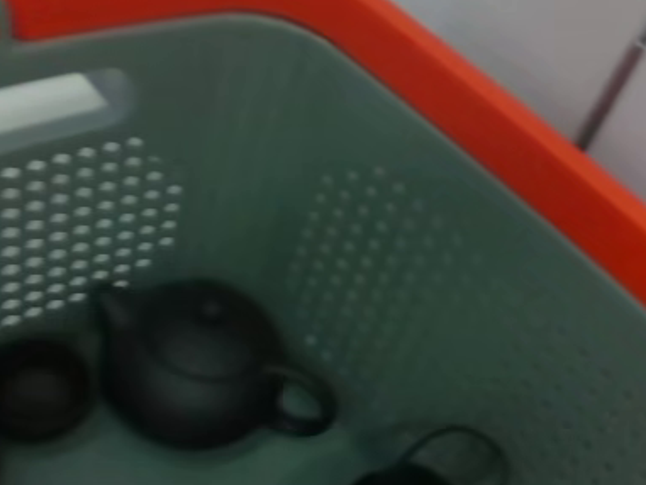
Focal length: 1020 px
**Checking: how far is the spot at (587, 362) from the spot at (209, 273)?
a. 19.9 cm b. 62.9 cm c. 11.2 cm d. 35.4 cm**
a. 19.9 cm

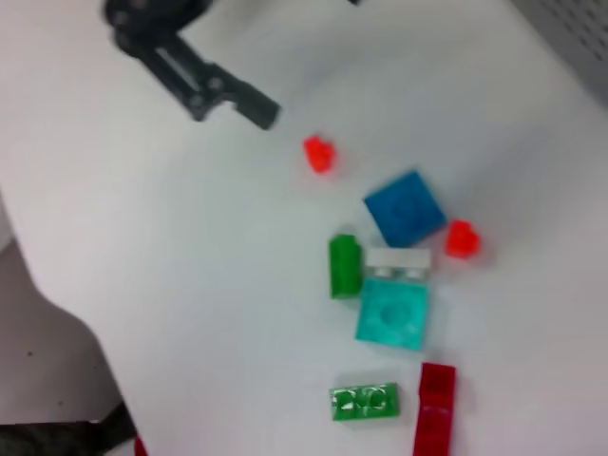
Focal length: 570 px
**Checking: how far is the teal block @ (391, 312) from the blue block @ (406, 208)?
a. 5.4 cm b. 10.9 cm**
a. 5.4 cm

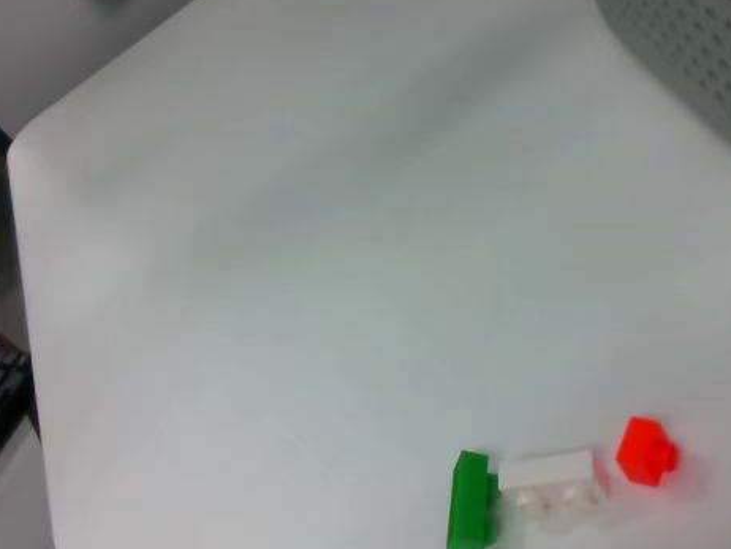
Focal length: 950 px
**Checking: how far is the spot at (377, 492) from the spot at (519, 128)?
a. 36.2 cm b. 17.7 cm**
b. 17.7 cm

